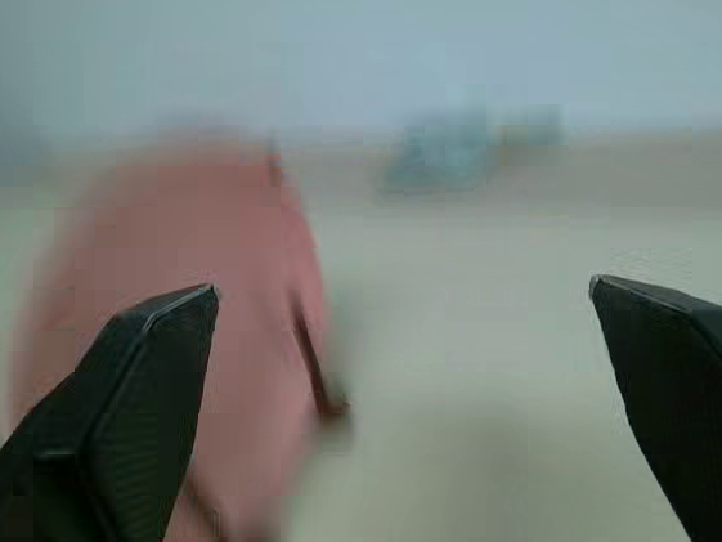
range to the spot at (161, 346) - 0.073 m.
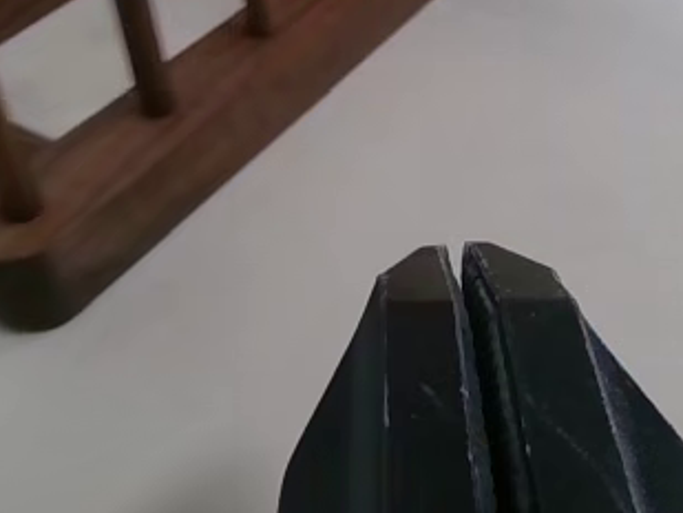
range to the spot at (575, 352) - 0.073 m.
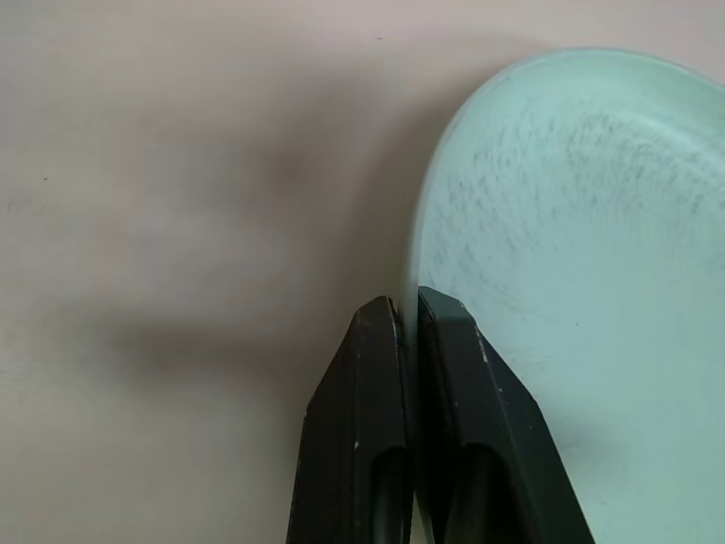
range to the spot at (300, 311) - 0.109 m.
